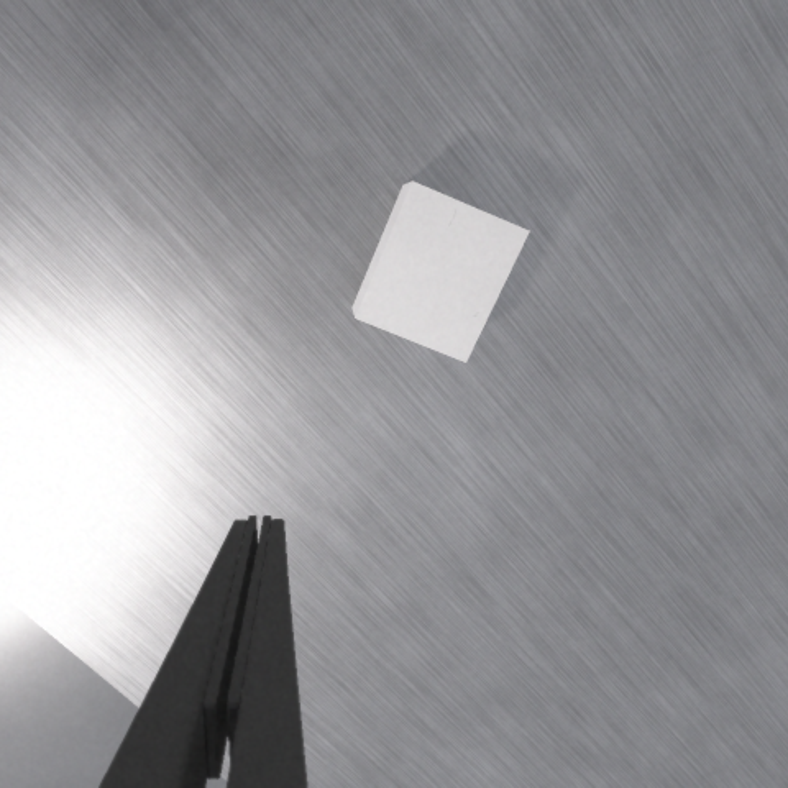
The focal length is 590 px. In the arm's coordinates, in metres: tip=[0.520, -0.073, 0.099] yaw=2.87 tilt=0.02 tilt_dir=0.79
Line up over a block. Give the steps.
Block: pixel (437, 271)
Where the gripper would land: (296, 365)
Error right in the picture ≈ 0.046 m
Error up in the picture ≈ 0.036 m
Picture right, in the arm's axes = (cos(yaw), sin(yaw)) = (cos(2.87), sin(2.87)) = (-0.963, 0.268)
Picture up, in the arm's axes = (-sin(yaw), cos(yaw)) = (-0.268, -0.963)
Move = error right × picture right + error up × picture up = 0.046 × (-0.963, 0.268) + 0.036 × (-0.268, -0.963) = (-0.054, -0.022) m
New position = tip + move = (0.520, -0.073) + (-0.054, -0.022) = (0.466, -0.095) m
Length of the move = √((-0.054)² + (-0.022)²) = 0.058 m
Lined up to begin with (within 0.02 m)? 0.058 ≥ 0.02, so no
